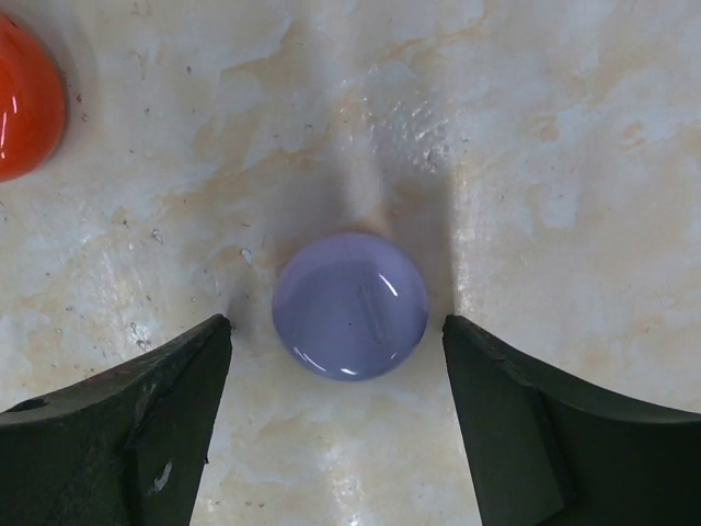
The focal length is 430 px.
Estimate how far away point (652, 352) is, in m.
0.158
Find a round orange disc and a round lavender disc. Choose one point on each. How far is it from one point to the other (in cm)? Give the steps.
Round orange disc: at (33, 101), depth: about 11.3 cm
Round lavender disc: at (348, 300), depth: about 12.8 cm
Difference across the image: about 10.0 cm
Depth difference = 12.8 - 11.3 = 1.5 cm
Total distance = sqrt(difference across the image^2 + depth difference^2) = sqrt(10.0^2 + 1.5^2) = 10.1 cm
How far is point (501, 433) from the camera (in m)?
0.099
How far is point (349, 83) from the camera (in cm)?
12.8
